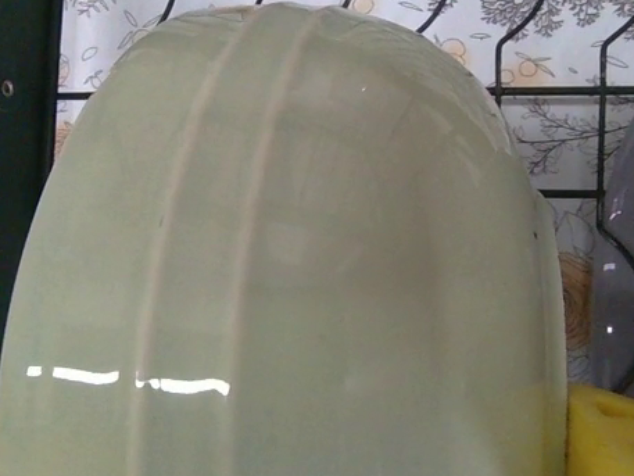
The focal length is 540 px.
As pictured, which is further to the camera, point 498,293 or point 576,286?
point 576,286

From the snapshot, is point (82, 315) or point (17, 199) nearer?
point (82, 315)

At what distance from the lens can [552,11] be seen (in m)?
0.213

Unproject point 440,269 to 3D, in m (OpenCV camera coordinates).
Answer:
(0.016, 0.004, 0.069)

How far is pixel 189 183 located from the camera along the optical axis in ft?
0.217

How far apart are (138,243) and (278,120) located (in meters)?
0.023

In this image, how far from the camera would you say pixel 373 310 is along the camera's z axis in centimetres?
6.4

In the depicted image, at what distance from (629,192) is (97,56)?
227 millimetres

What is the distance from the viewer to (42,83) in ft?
0.670

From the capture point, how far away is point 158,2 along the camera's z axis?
9.19 inches

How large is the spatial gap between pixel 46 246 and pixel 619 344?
20.7 centimetres

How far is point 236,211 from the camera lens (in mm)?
64

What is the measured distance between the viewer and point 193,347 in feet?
0.200

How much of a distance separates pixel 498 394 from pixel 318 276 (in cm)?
2.9

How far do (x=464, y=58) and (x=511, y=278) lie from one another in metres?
0.164

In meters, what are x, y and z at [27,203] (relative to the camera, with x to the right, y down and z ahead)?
(-0.111, -0.013, 0.202)

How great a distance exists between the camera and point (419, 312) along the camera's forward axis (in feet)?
0.218

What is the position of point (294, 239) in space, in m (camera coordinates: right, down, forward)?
(-0.003, 0.000, 0.064)

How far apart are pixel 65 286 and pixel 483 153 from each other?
0.063 m

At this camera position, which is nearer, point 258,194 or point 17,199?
point 258,194

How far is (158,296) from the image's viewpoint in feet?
0.205
